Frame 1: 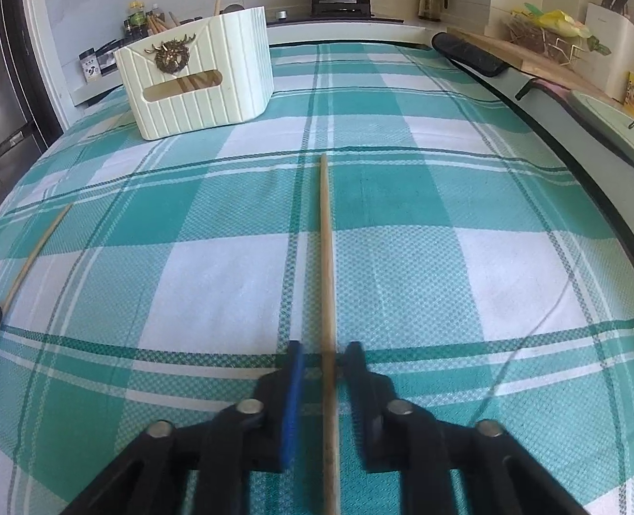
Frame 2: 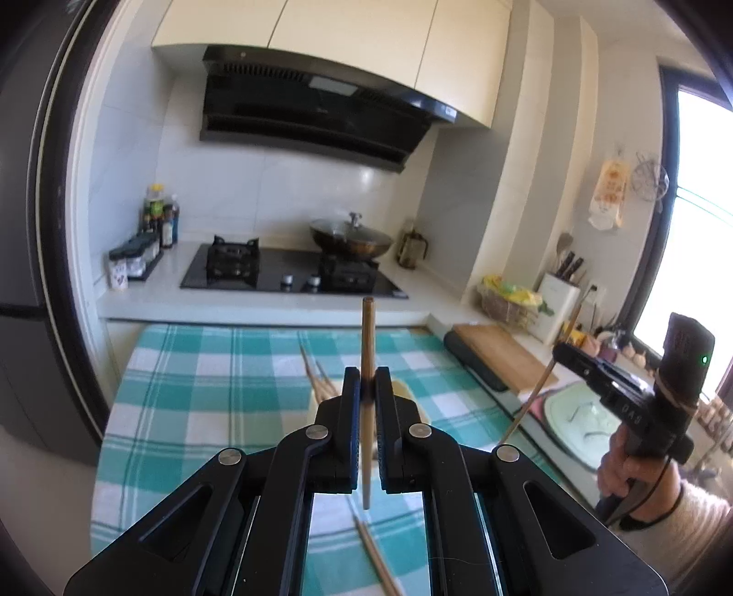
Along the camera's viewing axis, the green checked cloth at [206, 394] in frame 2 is 47 centimeters out.
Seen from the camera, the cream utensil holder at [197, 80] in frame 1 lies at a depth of 25 centimeters.
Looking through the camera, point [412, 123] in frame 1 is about 27 centimeters away.
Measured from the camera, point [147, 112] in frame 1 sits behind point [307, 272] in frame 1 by 11 centimeters.
